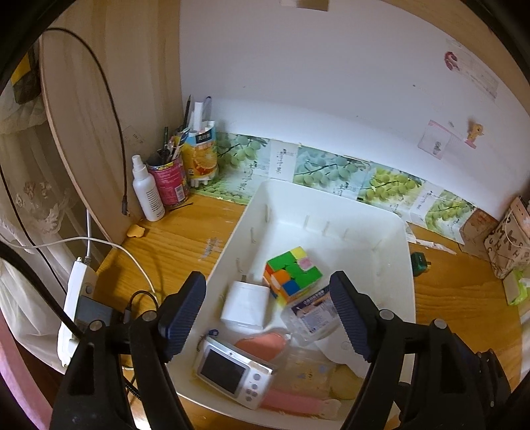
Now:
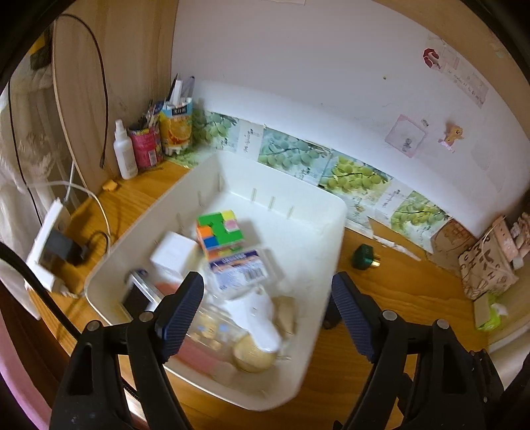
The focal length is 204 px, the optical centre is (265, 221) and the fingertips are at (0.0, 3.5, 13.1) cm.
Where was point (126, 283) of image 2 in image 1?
[199, 350]
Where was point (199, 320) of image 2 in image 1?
[294, 368]
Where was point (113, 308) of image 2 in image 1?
[193, 381]
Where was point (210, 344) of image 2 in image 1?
[311, 388]
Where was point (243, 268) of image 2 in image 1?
[325, 305]
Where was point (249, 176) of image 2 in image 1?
[298, 202]
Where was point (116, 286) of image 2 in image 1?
[189, 356]
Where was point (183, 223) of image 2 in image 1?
[241, 266]
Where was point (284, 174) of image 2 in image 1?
[332, 195]
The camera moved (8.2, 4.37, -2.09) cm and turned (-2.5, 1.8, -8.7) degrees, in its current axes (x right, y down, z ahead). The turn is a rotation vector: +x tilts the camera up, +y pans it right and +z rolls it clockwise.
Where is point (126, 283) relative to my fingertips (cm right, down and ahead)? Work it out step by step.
Same point in image 1: (199, 350)
Lens distortion: too large to triangulate
Depth ≈ 21.4 cm
Right of the camera ≈ -18.5 cm
Down from the camera ≈ 8.3 cm
From the fingertips = (right, down, depth) - fingertips = (-18.5, 8.3, 21.4) - (0.0, 3.5, 13.1) = (-18.5, 4.8, 8.3) cm
Would closing now pinch that exact spot? no
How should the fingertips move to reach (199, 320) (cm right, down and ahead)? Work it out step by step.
Same point in image 1: (294, 368)
Lens distortion: too large to triangulate
Depth ≈ 21.3 cm
Right of the camera ≈ -7.9 cm
Down from the camera ≈ 11.8 cm
From the fingertips = (right, down, depth) - fingertips = (-7.9, 11.8, 21.3) - (0.0, 3.5, 13.1) = (-7.9, 8.3, 8.2) cm
Would closing now pinch that exact spot? no
